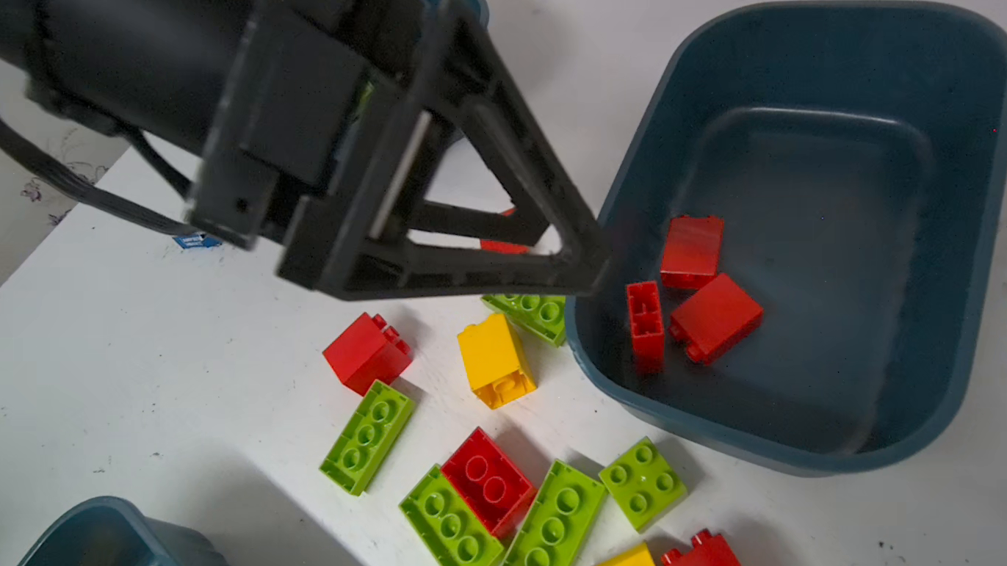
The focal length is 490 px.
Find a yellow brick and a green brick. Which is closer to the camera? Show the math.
Yellow brick: at (498, 375), depth ≈ 28.1 cm
Green brick: at (361, 448), depth ≈ 31.6 cm
Compare the depths: 28.1 < 31.6
Closer to the camera: yellow brick
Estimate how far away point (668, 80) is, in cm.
28.6
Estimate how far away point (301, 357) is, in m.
0.374
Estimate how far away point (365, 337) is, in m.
0.321
